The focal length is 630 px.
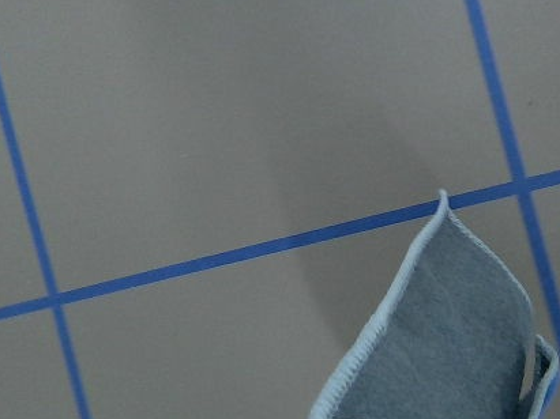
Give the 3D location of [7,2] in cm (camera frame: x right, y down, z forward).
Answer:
(-23.3, -17.8, 54.9)

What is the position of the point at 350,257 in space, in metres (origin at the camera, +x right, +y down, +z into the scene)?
(0.054, 0.037, 0.483)

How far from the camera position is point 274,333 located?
504 millimetres

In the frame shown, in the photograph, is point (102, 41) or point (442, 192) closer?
point (442, 192)

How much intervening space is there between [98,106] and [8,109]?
85 millimetres

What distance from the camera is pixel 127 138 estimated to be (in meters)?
0.527

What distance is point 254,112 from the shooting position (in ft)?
1.628

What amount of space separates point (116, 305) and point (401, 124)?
27.8 cm

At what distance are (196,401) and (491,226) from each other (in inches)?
10.77

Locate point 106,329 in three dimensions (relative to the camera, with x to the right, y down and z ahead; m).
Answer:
(-0.144, 0.100, 0.543)

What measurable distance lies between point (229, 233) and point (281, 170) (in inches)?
2.60

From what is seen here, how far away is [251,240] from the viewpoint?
50.3 cm

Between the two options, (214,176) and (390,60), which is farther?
(214,176)

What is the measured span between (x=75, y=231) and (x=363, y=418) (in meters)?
0.401

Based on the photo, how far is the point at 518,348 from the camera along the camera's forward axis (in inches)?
10.90

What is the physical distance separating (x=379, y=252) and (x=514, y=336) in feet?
0.660

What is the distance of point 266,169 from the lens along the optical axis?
1.629ft

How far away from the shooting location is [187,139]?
0.513 m

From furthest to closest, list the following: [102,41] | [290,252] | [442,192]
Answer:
[102,41] → [290,252] → [442,192]

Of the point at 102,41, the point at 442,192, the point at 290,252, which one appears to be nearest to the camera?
the point at 442,192

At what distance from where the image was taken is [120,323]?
21.23 inches

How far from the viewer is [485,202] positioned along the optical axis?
453mm

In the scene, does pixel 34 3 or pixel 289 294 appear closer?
pixel 289 294
